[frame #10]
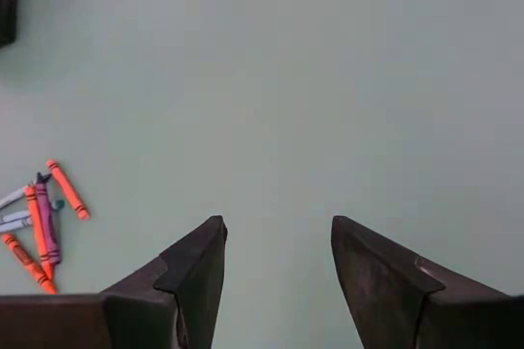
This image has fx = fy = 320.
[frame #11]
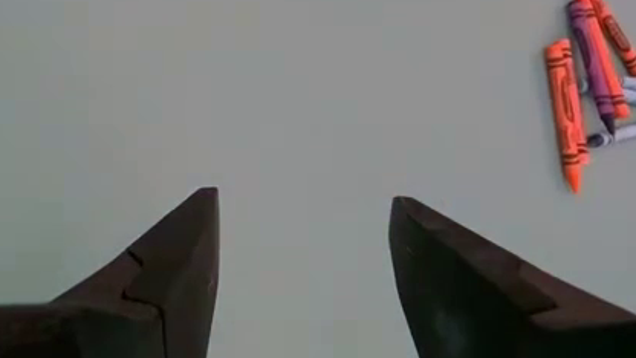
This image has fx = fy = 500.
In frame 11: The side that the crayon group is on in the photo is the right.
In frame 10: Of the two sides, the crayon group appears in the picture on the left.
